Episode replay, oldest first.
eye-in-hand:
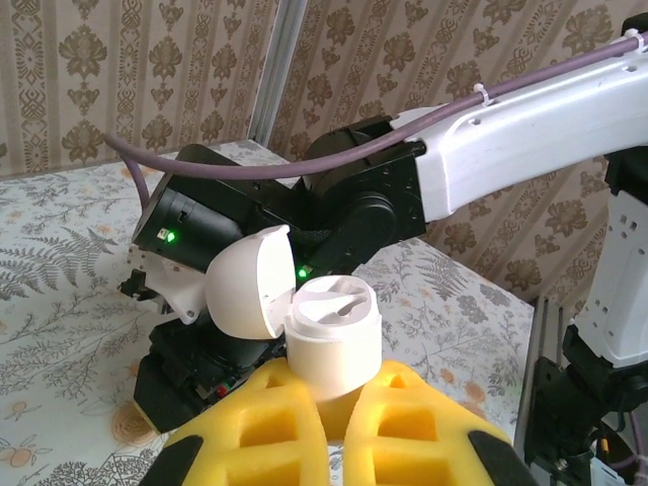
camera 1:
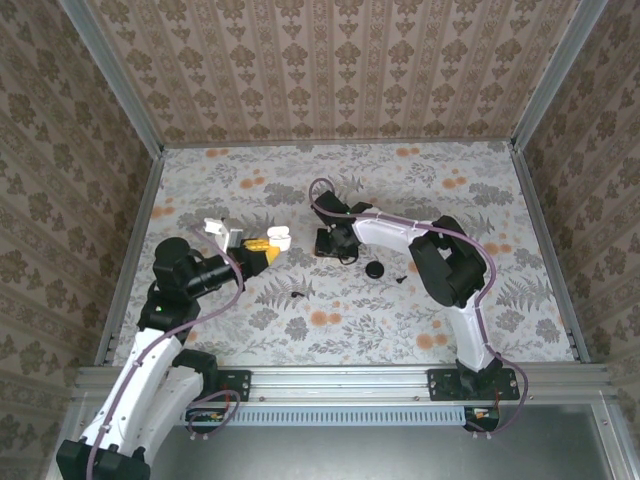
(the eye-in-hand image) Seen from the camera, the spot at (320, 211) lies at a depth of 0.231 m.
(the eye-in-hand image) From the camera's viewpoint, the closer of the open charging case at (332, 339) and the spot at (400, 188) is the open charging case at (332, 339).
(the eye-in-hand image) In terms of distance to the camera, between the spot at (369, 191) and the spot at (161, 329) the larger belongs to the spot at (161, 329).
